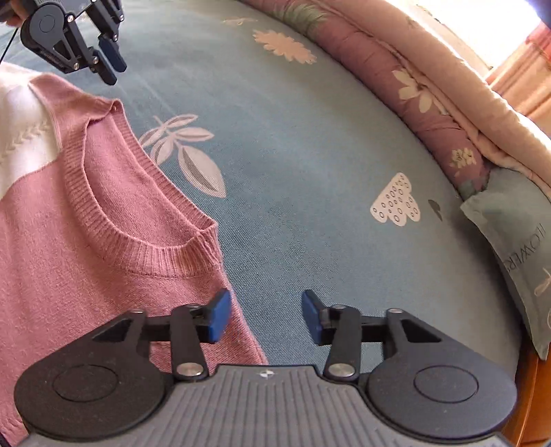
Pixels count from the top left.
Depth of the rolled pink floral quilt @ (x=430, y=86) from the viewer, in centimeters? Roughly is fine. Reply in plain English. -> The depth is 41 cm.
Which is further into the scene, the surface at (x=69, y=328) or the surface at (x=350, y=157)? Reply in plain English. -> The surface at (x=350, y=157) is the more distant one.
Is the surface at (x=271, y=173) set back farther from the camera than the surface at (x=191, y=382)? Answer yes or no. -> yes
How far off is the surface at (x=247, y=338) from whoever took this picture, in centimeters? Roughly is fine. Reply in plain English. -> The surface at (x=247, y=338) sits about 17 cm away.
Distance between the surface at (x=69, y=328) and the rolled pink floral quilt @ (x=430, y=86) please
I need it in centimeters. Roughly is fine. Reply in plain English. -> 70 cm
Not the pixel distance, the real one: how far is the surface at (x=350, y=157) from the surface at (x=170, y=199), in centimeters? Roughly is fine. Reply in plain English. -> approx 24 cm
